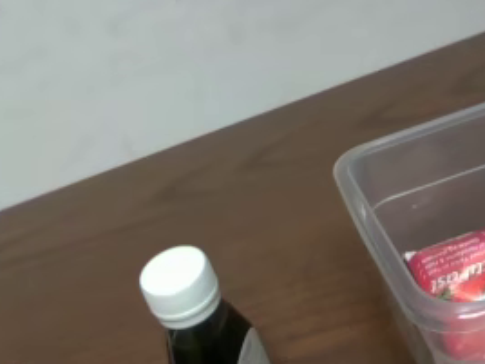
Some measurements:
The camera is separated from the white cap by 23.8 centimeters.
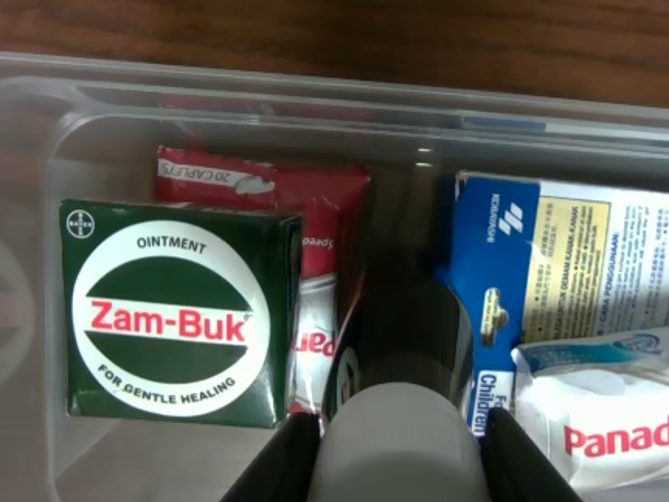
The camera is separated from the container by 11.3 centimeters.
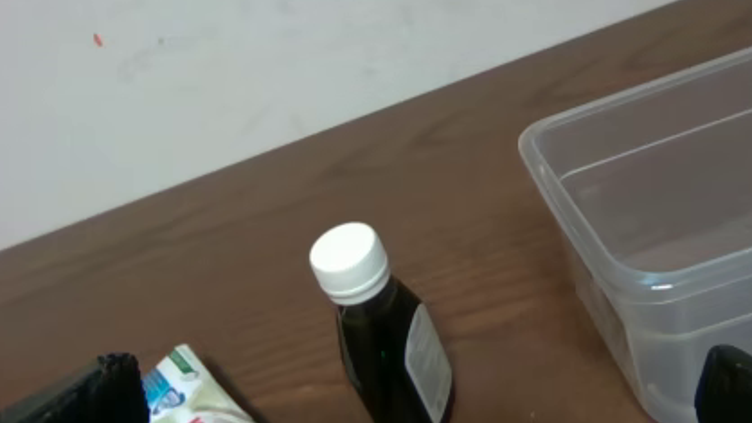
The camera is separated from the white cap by 23.7 centimeters.
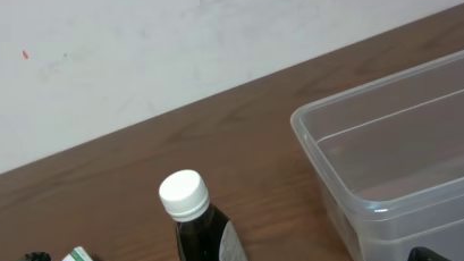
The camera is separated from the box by 33.6 centimeters.
